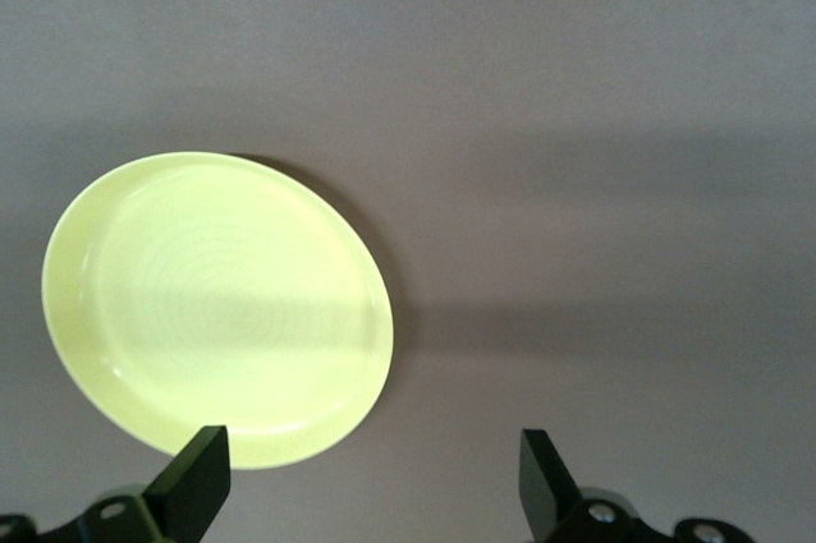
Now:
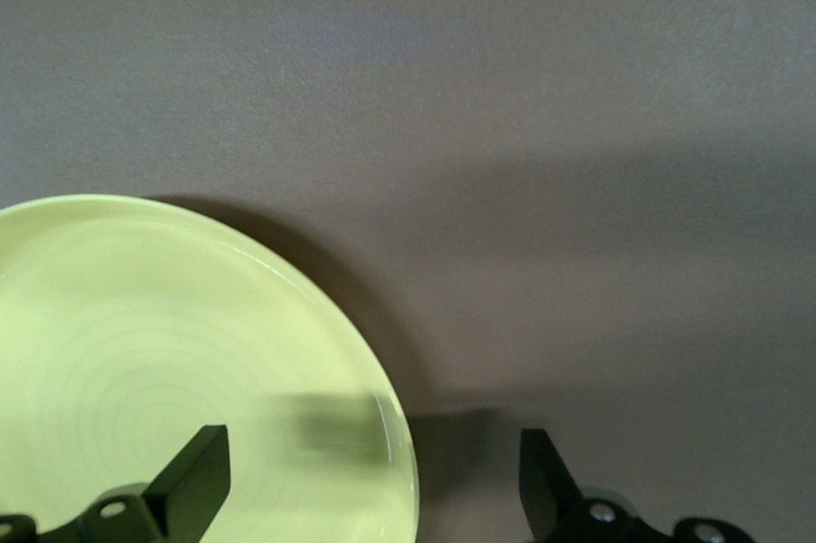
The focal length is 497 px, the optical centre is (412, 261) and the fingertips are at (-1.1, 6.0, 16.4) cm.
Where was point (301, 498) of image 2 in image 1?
[315, 351]
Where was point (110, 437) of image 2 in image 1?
[189, 305]
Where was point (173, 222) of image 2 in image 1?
[250, 170]
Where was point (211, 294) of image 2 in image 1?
[269, 219]
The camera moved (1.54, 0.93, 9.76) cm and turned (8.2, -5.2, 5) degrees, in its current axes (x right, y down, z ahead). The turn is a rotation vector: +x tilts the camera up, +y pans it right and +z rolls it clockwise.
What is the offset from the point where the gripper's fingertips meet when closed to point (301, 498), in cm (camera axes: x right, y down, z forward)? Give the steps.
Match in image 1: (315, 351)
Lens distortion: small
Corrected for the turn = (315, 351) rotated by (-8.2, 5.2, -5) degrees = (370, 432)
Parallax in x = 370 - 301 = 69 px
Pixels from centre = 370 - 412 = -42 px
Depth = (focal length × move right - pixels from centre × move ahead) / parallax = (497 × 1.54 - (-42) × 9.76) / 69 = (765.38 - (-409.92)) / 69 = 1175.3 / 69 = 17.0 cm
Right of the camera ≈ -3.9 cm
Down from the camera ≈ 8.3 cm
From the fingertips = (right, down, depth) - fingertips = (-3.9, 8.3, 17.0) - (-1.1, 6.0, 16.4) = (-2.8, 2.3, 0.6) cm
Between the fingers? no
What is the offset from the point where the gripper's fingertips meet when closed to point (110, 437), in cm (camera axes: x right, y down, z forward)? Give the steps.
Match in image 1: (189, 305)
Lens distortion: small
Corrected for the turn = (189, 305) rotated by (-8.2, 5.2, -5) degrees = (244, 393)
Parallax in x = 244 - 110 = 134 px
Pixels from centre = 244 - 412 = -168 px
Depth = (focal length × move right - pixels from centre × move ahead) / parallax = (497 × 1.54 - (-168) × 9.76) / 134 = (765.38 - (-1639.68)) / 134 = 2405.06 / 134 = 17.9 cm
Right of the camera = (x - centre x) × depth / focal length = (110 - 412) × 17.9 / 497 = -10.9 cm
Down from the camera = (y - centre y) × depth / focal length = (437 - 261) × 17.9 / 497 = 6.3 cm
From the fingertips = (right, down, depth) - fingertips = (-10.9, 6.3, 17.9) - (-1.1, 6.0, 16.4) = (-9.8, 0.3, 1.5) cm
Between the fingers? no
